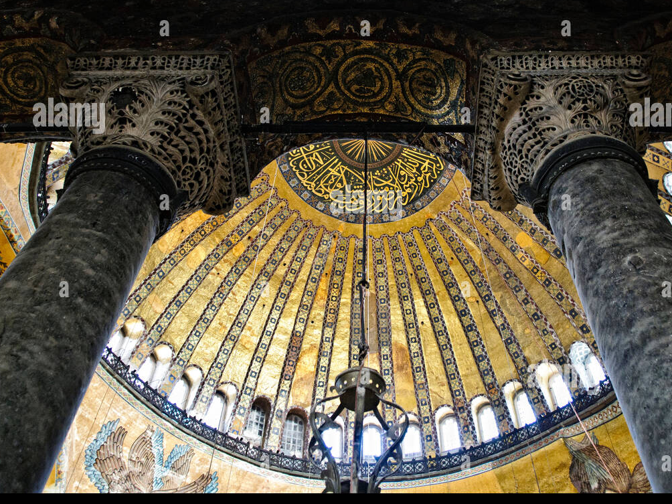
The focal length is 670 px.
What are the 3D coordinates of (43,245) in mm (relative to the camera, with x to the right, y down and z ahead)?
(-1705, -37, 4013)

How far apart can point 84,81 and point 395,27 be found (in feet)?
8.99

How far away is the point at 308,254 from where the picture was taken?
1305 centimetres

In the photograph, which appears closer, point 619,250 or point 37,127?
point 619,250

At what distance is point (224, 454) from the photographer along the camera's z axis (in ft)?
37.5

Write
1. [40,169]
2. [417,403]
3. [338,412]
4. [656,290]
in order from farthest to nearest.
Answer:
[417,403] → [40,169] → [338,412] → [656,290]

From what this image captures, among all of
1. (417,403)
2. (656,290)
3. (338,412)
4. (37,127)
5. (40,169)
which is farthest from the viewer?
(417,403)

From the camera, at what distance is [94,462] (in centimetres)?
1038

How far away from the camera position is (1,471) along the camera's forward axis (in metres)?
2.92

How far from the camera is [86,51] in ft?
18.0

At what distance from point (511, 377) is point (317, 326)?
371cm

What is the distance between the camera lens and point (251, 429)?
12.1 meters

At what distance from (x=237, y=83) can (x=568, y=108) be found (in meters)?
2.77

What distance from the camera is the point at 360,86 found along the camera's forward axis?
6.44 m

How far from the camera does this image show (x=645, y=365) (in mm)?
3122

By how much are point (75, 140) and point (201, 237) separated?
23.2 ft

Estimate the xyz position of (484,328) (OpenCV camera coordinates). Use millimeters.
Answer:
(2717, 1390, 12188)

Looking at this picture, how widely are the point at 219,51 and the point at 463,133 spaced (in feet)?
7.59

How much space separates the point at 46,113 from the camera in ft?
19.9

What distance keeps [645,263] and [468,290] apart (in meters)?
8.99

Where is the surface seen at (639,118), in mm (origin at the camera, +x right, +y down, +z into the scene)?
(2313, -1015, 5005)

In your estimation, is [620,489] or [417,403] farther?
[417,403]

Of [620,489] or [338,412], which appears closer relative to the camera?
[338,412]
